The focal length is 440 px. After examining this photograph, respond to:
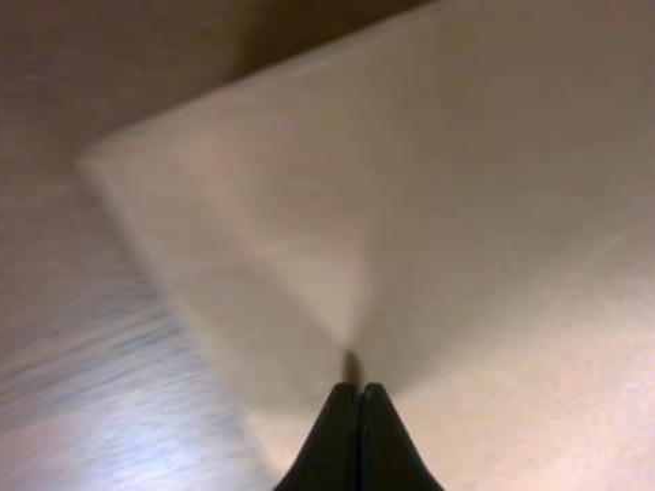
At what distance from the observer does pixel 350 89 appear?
17.9 cm

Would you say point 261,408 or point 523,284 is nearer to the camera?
point 523,284

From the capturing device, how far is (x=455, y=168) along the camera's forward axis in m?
0.189

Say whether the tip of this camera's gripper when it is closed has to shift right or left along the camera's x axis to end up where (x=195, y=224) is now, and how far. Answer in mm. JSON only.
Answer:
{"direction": "left", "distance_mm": 64}

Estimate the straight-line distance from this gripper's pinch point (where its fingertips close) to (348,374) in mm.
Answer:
131

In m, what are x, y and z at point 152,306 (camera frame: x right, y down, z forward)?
(-0.078, 0.027, 0.206)

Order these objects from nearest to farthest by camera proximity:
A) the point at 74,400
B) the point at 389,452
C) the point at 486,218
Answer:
the point at 389,452
the point at 486,218
the point at 74,400

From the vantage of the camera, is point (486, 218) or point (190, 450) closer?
point (486, 218)

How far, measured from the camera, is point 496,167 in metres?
0.188

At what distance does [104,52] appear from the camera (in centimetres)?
17.0

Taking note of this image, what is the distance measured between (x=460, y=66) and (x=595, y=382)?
178 millimetres

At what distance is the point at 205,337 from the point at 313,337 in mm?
50

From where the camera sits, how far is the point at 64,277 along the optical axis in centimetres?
20.1

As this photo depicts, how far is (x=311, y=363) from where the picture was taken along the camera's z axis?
0.724ft

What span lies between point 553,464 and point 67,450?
262mm

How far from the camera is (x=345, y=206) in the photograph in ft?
0.641

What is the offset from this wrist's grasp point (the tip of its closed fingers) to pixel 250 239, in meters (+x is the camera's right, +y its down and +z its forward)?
(-0.041, -0.037, 0.105)

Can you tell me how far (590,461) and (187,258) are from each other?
0.248 meters

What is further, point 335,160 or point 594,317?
point 594,317

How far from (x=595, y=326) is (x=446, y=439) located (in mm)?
99

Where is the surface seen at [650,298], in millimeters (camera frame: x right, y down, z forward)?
(162, 26, 207)

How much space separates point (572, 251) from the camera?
20.0cm

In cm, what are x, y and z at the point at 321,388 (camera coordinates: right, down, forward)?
(-0.3, 7.2, 22.4)

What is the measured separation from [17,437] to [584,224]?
29.4 cm

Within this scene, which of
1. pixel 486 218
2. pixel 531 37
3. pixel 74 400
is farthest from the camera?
pixel 74 400

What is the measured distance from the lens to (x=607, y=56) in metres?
0.171

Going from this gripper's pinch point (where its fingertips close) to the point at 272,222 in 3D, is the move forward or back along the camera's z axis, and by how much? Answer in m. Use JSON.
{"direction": "forward", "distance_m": 0.103}
